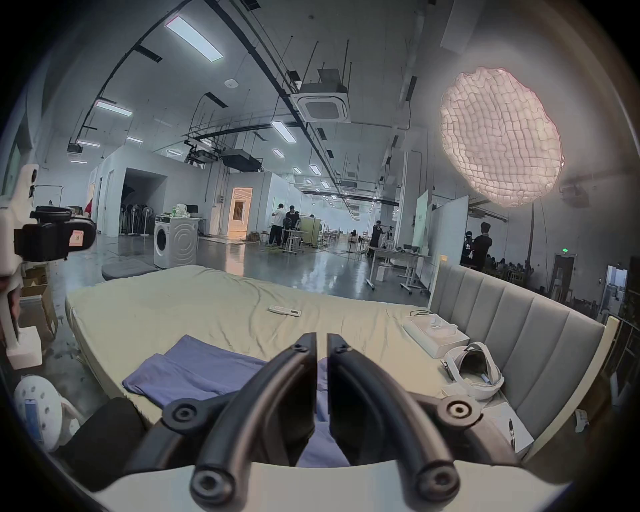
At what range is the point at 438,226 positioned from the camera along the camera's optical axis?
134.31 inches

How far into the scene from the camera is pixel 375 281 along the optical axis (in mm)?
3953

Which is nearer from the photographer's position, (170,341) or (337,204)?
(170,341)

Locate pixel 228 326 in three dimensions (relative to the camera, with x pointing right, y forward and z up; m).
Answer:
(-0.371, 0.682, -0.283)

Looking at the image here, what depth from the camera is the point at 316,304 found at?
1.07 meters

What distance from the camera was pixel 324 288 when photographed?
3047 millimetres

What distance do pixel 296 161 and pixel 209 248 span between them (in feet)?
16.74

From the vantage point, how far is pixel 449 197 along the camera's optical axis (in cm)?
564.1

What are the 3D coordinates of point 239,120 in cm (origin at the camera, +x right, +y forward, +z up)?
(-296.5, 542.8, 501.0)

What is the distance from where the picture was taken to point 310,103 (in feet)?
9.26

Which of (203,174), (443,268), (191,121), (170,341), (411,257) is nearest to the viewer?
(170,341)

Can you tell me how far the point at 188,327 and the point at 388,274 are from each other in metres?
4.83

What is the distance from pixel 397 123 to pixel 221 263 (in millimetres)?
6508

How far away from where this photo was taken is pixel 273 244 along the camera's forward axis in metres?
6.85

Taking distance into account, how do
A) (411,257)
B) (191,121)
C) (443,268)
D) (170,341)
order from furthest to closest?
(191,121) > (411,257) > (443,268) > (170,341)

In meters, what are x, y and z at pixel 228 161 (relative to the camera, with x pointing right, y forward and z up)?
(-3.597, 6.303, 3.707)

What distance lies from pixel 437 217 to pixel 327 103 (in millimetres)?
3180

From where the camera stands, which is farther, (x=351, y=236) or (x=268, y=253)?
(x=351, y=236)

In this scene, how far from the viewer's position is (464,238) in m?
2.24

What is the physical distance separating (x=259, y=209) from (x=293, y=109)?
448.1 cm

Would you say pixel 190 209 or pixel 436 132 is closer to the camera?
pixel 436 132

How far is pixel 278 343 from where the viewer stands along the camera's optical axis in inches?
25.30

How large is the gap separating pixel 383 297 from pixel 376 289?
0.42m
